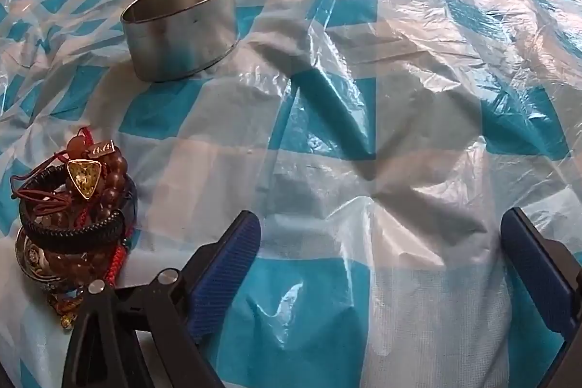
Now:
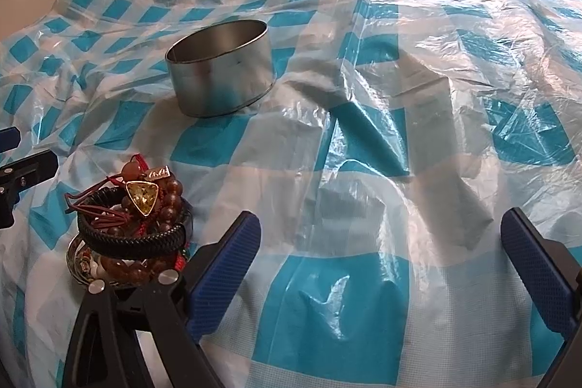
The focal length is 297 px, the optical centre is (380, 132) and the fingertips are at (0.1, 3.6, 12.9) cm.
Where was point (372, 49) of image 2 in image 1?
[347, 11]
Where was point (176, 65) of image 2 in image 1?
[131, 24]
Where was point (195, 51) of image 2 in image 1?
[154, 8]
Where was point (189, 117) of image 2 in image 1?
[143, 81]
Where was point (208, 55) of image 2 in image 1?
[166, 13]
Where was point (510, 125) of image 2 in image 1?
[499, 106]
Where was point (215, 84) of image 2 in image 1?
[171, 44]
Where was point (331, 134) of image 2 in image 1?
[290, 105]
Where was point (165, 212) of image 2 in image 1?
[106, 195]
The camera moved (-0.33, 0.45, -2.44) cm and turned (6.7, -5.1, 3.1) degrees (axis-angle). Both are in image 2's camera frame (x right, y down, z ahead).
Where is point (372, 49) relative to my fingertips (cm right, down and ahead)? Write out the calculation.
Same point in image 1: (347, 11)
Lens distortion: small
Without the rotation = (347, 11) rotated by (-6.7, 5.1, -3.1) degrees = (369, 52)
Disparity in x = 369 − 372 = -3 px, too small to triangulate
Estimated depth ≈ 25.5 cm
Right of the camera ≈ -0.7 cm
Down from the camera ≈ -7.3 cm
Offset = (right, down, depth) − fingertips = (-0.7, -7.3, 25.5) − (0.1, 3.6, 12.9) = (-0.8, -10.9, 12.6) cm
Between the fingers? no
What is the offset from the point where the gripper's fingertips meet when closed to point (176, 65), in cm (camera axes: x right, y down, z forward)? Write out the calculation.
Same point in image 1: (131, 24)
Lens distortion: too large to triangulate
Estimated depth ≈ 18.2 cm
Right of the camera ≈ -15.5 cm
Down from the camera ≈ -5.0 cm
Offset = (right, down, depth) − fingertips = (-15.5, -5.0, 18.2) − (0.1, 3.6, 12.9) = (-15.6, -8.6, 5.3) cm
Between the fingers? no
